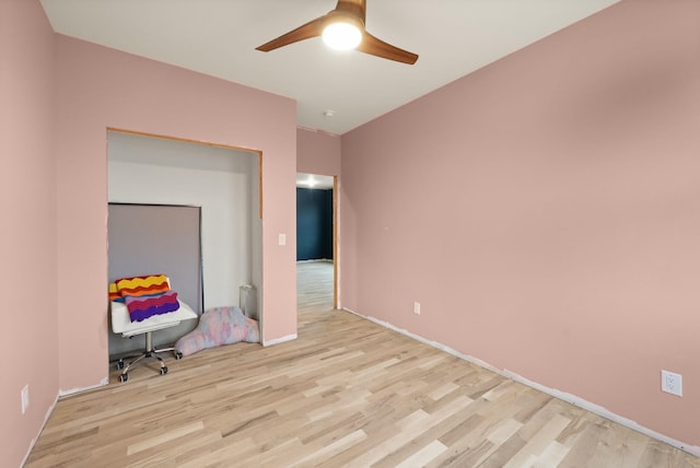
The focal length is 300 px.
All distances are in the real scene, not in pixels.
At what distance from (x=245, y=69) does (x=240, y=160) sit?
1.15 meters

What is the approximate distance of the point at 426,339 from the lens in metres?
3.27

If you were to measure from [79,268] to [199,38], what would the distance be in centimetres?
199

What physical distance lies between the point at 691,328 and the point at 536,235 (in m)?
0.96

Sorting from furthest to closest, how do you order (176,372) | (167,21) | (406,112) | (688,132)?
(406,112), (176,372), (167,21), (688,132)

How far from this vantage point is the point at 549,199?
7.39 feet

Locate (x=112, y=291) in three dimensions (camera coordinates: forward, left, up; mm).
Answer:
(2803, 2234, -539)

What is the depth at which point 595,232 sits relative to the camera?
2.02 meters

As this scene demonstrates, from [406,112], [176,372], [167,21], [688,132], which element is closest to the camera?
[688,132]

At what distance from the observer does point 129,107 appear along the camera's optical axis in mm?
2488

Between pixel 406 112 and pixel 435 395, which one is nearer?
pixel 435 395

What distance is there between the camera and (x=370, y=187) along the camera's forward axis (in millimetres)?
4020

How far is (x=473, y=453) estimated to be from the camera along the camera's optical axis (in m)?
1.69

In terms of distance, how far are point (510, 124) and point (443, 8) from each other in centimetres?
106

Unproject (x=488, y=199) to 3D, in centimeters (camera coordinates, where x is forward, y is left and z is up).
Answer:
(266, -123, 31)

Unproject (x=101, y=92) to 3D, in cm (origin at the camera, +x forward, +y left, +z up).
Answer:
(238, 198, 113)

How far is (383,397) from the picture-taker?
2.23 metres

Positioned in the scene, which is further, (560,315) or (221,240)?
(221,240)

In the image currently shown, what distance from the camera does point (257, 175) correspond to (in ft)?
11.2

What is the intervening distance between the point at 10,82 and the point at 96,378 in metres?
2.10

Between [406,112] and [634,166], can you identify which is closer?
[634,166]

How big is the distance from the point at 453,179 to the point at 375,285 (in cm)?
174

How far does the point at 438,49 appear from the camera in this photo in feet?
7.91
